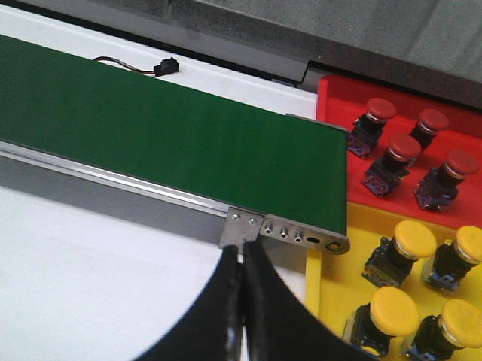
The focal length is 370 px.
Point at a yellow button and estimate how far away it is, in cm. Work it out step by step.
Location: (394, 312)
Opposite edges: (370, 311), (417, 311)
Size in pixels = 417 − 370 = 47 px
True size ≈ 3.6 cm
Distance = focal length × true size / size in pixels = 370 × 3.6 / 47 = 28.3 cm
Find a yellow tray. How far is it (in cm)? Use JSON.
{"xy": [337, 289], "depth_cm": 37.2}
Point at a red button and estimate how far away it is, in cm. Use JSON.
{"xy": [461, 161], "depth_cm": 41.9}
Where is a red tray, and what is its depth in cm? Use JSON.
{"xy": [343, 97], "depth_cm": 59.1}
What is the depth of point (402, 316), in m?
0.28
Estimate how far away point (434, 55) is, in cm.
55.5
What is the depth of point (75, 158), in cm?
33.8
